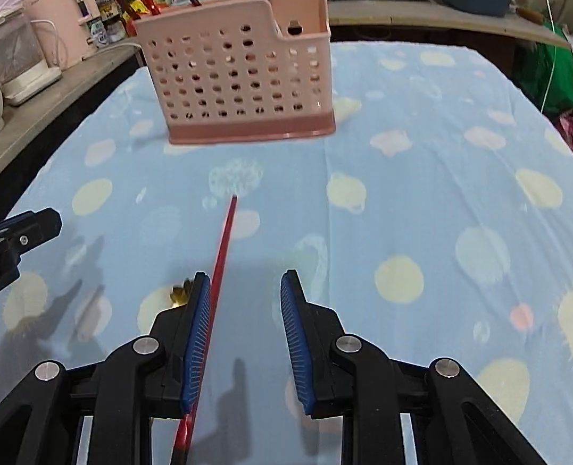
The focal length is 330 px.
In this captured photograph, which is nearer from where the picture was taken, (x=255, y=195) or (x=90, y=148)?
(x=255, y=195)

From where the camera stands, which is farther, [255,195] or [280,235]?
[255,195]

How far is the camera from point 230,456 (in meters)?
0.147

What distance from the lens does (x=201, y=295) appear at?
105 mm

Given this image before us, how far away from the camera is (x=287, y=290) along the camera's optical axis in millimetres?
112

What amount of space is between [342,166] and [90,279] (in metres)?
0.237

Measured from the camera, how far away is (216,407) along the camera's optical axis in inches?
6.57

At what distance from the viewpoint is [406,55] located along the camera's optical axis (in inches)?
18.05

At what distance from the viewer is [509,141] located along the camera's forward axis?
0.286 metres

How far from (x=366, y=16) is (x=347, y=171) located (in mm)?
518

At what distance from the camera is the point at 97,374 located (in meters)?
0.070

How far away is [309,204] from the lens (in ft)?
0.858

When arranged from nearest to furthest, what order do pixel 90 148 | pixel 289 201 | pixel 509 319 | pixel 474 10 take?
pixel 509 319 → pixel 289 201 → pixel 90 148 → pixel 474 10

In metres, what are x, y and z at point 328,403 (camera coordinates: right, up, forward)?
(0.011, -0.040, 0.069)

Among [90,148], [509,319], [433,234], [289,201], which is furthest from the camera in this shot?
[90,148]

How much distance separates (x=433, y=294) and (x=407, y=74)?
0.343 m

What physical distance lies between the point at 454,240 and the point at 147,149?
0.321 meters

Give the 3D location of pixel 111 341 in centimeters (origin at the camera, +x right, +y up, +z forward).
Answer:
(-11.8, -7.9, 19.7)

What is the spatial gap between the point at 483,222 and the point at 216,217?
21.7cm

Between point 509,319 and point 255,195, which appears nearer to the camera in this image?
point 509,319

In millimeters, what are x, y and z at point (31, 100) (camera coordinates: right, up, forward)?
(-528, 268, 495)

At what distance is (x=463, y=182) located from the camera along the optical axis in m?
0.256

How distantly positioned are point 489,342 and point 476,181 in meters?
0.146
